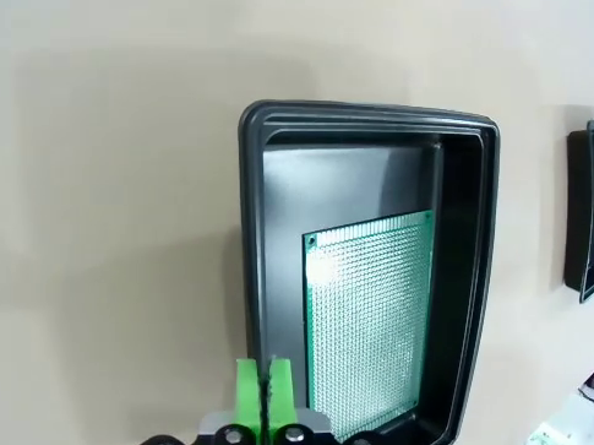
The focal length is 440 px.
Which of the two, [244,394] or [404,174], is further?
[404,174]

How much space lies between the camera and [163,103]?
0.192 m

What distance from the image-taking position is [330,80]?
23.6cm

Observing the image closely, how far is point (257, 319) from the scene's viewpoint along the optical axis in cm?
13.2

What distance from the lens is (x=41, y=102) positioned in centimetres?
16.4

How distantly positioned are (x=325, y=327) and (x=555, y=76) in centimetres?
35.8

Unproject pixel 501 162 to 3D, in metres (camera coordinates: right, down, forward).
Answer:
(0.165, -0.050, 0.328)

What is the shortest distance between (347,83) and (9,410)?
25.0cm

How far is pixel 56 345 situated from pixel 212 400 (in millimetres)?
91

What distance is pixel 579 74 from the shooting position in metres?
0.396

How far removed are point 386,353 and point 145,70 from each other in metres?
0.175

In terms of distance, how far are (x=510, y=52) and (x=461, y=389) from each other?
27.1cm

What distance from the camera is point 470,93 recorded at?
0.980 ft

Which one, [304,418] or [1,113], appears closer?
[304,418]

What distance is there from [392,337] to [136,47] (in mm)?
181

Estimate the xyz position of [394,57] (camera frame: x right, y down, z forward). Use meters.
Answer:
(0.062, -0.103, 0.258)

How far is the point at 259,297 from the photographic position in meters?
0.130

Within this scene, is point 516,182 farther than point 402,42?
Yes

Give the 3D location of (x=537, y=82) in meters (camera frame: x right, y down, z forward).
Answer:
(0.219, -0.129, 0.348)

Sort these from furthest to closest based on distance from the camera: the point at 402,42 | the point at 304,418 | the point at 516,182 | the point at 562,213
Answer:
the point at 562,213 > the point at 516,182 > the point at 402,42 > the point at 304,418

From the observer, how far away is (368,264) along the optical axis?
0.613 ft

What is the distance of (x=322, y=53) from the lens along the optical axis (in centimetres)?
23.2

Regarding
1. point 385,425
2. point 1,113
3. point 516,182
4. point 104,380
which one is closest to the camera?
point 1,113
